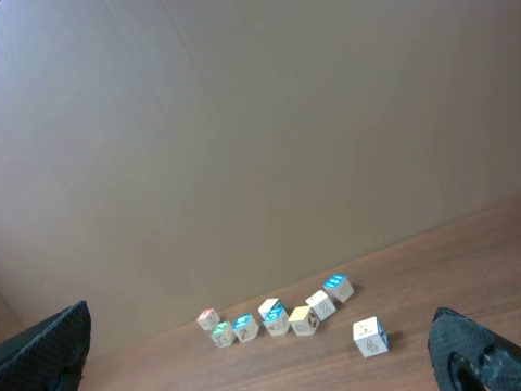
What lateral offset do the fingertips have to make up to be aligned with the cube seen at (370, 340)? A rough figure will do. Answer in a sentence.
The lateral shift required before the jaws line up with the cube seen at (370, 340) is 13 cm right.
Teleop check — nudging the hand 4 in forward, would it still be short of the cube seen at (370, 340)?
yes
